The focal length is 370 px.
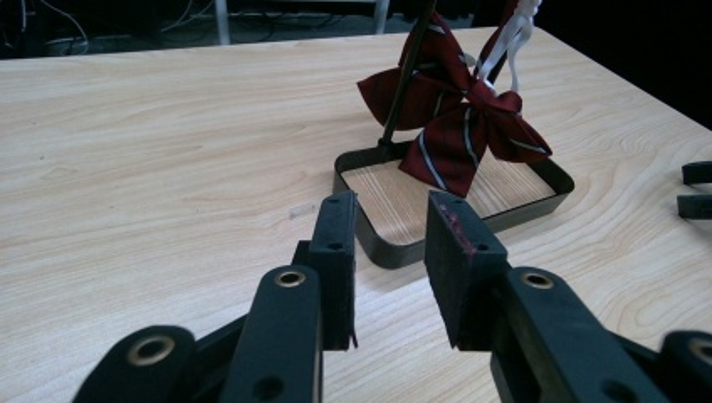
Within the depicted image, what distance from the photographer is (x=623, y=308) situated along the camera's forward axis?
27.3cm

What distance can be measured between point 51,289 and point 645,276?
42.9cm

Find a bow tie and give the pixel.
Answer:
(462, 126)

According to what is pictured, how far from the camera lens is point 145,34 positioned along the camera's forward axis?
1340mm

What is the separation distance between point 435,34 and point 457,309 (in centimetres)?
21.1

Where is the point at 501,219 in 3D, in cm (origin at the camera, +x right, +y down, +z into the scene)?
(11.3, 1.3, 28.3)

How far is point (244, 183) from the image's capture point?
0.976 feet

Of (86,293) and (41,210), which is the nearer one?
(86,293)

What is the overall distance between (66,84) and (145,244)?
8.50 inches

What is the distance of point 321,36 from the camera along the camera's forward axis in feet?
6.146

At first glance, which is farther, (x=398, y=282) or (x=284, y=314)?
(x=398, y=282)

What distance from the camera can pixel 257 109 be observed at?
0.366m

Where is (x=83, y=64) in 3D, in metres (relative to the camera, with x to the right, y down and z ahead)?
(-0.279, -0.140, 0.369)

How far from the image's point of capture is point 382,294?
250 millimetres

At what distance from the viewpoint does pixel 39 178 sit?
10.57 inches

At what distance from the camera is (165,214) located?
0.266m

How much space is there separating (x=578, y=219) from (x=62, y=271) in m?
0.400

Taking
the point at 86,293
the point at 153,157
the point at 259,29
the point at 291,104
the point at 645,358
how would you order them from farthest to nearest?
the point at 259,29 → the point at 291,104 → the point at 153,157 → the point at 86,293 → the point at 645,358
